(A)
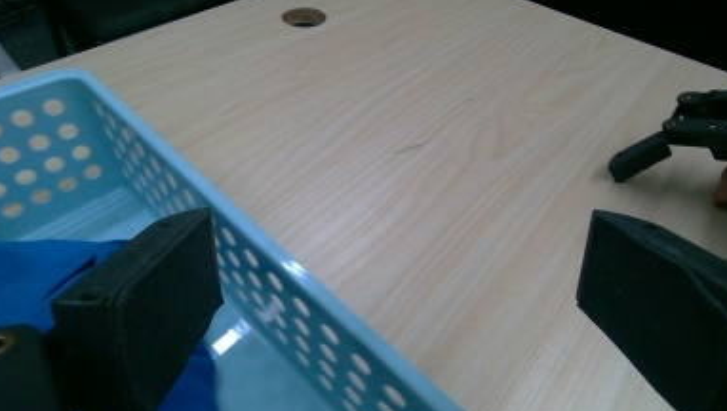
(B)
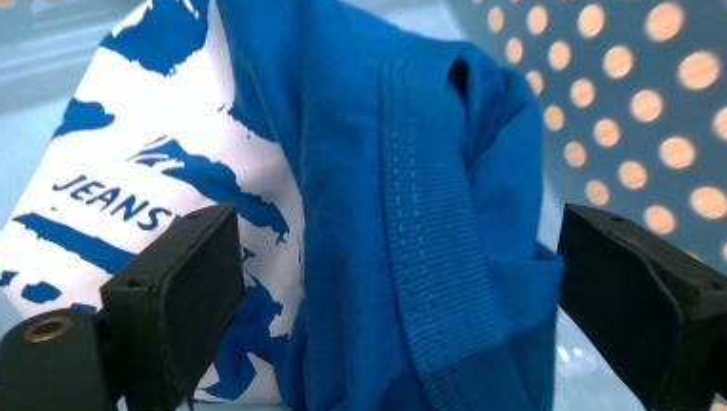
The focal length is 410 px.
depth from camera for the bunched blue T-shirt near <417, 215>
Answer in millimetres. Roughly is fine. The depth is 74 mm.
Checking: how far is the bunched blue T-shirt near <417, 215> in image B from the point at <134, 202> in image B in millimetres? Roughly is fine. ~72 mm
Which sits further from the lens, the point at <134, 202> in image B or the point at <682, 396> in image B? The point at <134, 202> in image B, by depth.
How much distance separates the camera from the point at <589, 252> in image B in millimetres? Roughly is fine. The camera is 83 mm from the point at <589, 252> in image B.
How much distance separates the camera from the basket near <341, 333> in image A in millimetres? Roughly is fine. Roughly 141 mm from the viewpoint.
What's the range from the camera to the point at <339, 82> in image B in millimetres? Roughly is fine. About 86 mm from the camera.
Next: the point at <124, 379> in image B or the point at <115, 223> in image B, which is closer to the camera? It's the point at <124, 379> in image B.
